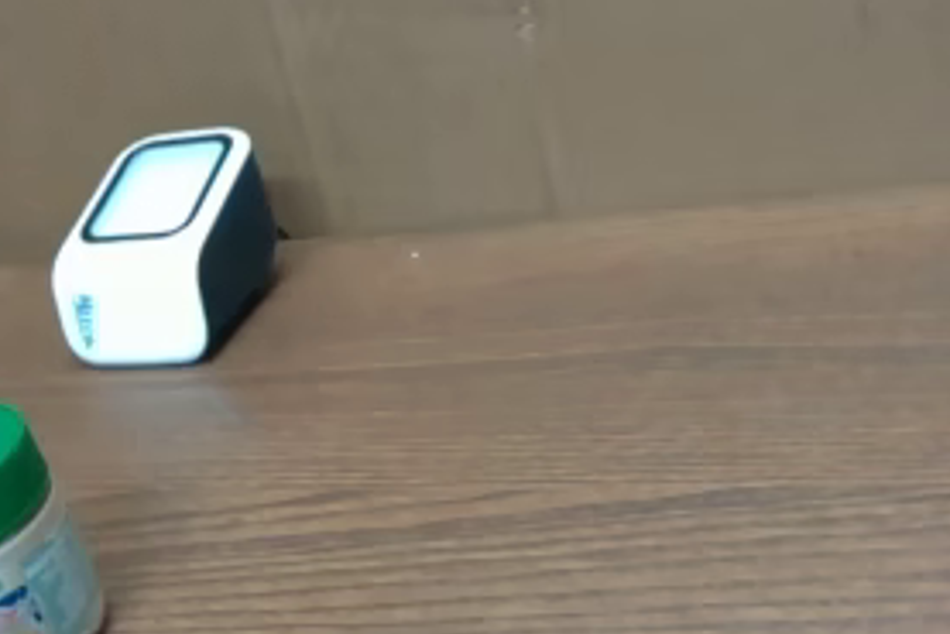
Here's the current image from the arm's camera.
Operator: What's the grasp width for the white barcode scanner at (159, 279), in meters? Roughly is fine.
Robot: I'd say 0.12 m.
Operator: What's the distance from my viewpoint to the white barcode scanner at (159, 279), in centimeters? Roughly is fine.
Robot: I'd estimate 56 cm.
